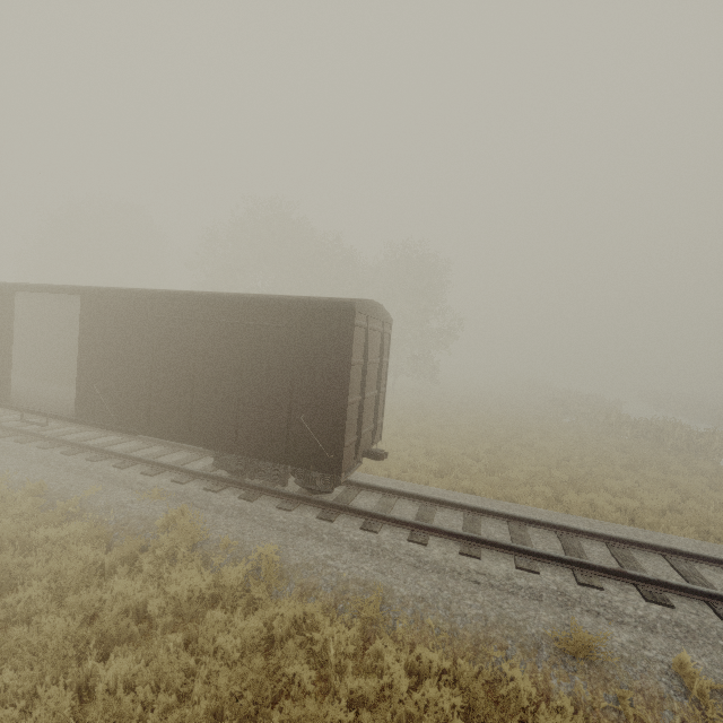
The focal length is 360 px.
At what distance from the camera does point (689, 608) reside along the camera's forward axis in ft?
20.1

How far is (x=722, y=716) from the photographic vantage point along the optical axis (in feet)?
14.9

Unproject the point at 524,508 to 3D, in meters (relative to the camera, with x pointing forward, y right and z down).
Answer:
(10.01, 4.52, 4.08)

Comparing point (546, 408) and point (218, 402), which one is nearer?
point (218, 402)

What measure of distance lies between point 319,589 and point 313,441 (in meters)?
2.74

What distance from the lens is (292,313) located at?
7.94 m

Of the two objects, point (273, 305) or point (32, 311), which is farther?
point (32, 311)

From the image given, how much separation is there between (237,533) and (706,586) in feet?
29.5

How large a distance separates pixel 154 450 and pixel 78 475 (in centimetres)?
221

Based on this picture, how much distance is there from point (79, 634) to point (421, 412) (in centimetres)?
2185

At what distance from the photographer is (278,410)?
8.08 metres

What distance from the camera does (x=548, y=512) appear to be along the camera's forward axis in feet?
32.6

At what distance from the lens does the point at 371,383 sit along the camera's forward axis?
9.34m

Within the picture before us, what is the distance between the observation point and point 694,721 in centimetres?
442

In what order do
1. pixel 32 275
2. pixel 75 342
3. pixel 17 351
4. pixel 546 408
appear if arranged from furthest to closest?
pixel 32 275 → pixel 546 408 → pixel 17 351 → pixel 75 342

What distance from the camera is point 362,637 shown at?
562 cm

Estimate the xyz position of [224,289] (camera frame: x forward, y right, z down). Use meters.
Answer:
(30.56, -11.60, -6.06)

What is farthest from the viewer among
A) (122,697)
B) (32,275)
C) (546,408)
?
(32,275)

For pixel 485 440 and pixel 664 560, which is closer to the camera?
pixel 664 560

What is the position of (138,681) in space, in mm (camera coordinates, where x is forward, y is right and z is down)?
(4328, -2671, 3834)

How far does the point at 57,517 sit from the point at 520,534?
989cm
